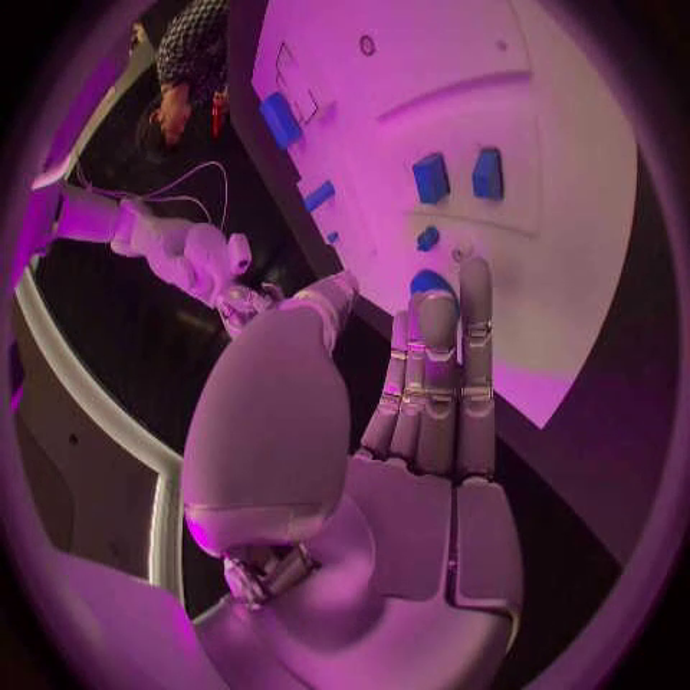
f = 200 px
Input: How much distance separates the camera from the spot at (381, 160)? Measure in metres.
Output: ~0.133 metres
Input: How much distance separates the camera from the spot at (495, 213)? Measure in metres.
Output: ~0.084 metres
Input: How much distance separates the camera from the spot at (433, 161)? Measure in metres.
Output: ~0.088 metres
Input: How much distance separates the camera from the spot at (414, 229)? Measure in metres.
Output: ~0.157 metres
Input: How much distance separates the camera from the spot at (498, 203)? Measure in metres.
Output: ~0.078 metres
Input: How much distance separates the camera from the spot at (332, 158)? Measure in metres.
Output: ~0.184 metres
